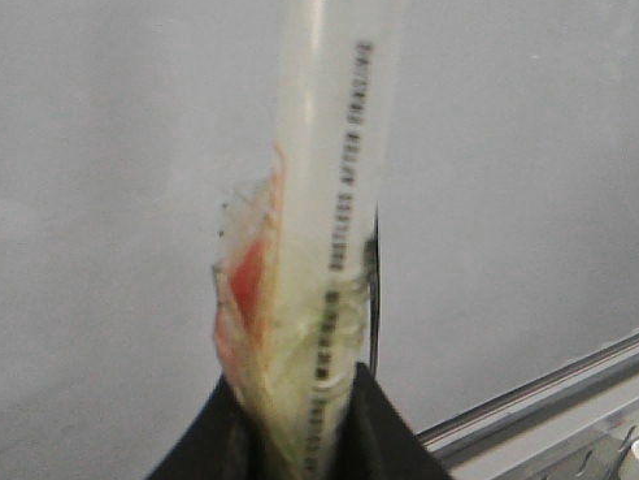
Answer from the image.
**Question:** In this picture, how far from the camera is pixel (412,279)?
A. 1.561 m B. 0.200 m C. 0.787 m D. 0.397 m
**Answer:** B.

**Question:** How far from the camera would you say pixel (479,281) is?
A. 0.221 m B. 0.393 m
**Answer:** A.

**Question:** Which is at a greater distance from the camera, pixel (490,276) or pixel (55,167)?
A. pixel (55,167) B. pixel (490,276)
**Answer:** B.

**Question:** what is distance of pixel (186,73) to the camera
A. 0.071 m B. 0.126 m
**Answer:** B.

**Question:** distance camera pixel (143,448)
A. 0.101 m B. 0.175 m
**Answer:** B.

**Question:** Find the distance between pixel (491,99) and the camera.
A. 0.177 m B. 0.272 m
**Answer:** A.

